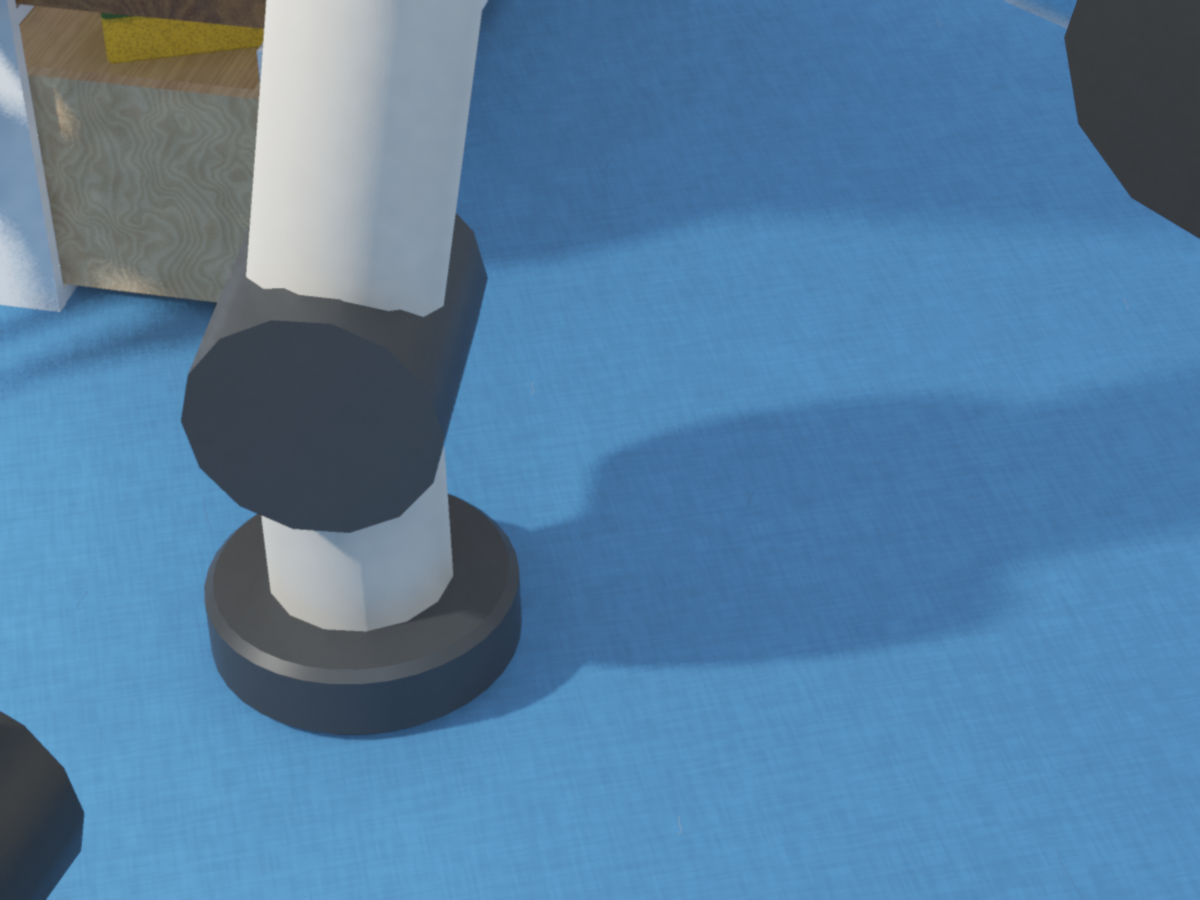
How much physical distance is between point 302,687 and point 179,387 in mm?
256

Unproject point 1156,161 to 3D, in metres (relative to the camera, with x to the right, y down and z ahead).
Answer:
(0.115, -0.060, 0.556)

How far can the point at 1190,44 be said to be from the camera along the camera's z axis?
0.538m

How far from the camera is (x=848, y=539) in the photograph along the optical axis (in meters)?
1.169

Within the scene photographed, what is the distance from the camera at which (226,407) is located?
99.2 cm

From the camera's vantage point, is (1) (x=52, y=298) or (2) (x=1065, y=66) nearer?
(1) (x=52, y=298)

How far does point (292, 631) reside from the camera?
1074mm

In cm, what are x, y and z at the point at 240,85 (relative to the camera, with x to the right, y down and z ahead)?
(-19.7, -20.0, 147.6)

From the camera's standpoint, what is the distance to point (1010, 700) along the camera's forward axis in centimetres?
108.5

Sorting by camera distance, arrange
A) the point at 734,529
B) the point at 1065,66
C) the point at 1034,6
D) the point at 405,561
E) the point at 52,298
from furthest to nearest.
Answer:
the point at 1065,66 → the point at 52,298 → the point at 734,529 → the point at 405,561 → the point at 1034,6

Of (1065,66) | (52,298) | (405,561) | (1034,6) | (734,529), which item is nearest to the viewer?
(1034,6)

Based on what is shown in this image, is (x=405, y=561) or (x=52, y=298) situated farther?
(x=52, y=298)

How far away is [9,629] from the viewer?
113.2 centimetres

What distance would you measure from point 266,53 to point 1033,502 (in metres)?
0.425

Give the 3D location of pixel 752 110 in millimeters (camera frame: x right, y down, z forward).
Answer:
(83, -185, 1464)

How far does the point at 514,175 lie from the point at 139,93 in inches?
9.38

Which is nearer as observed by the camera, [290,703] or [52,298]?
[290,703]

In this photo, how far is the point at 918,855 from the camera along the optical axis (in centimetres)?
101.8

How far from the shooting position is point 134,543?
1176 millimetres

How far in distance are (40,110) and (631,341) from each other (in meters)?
0.300

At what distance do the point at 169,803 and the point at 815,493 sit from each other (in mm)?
324

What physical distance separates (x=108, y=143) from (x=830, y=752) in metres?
0.466

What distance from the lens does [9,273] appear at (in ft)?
4.312
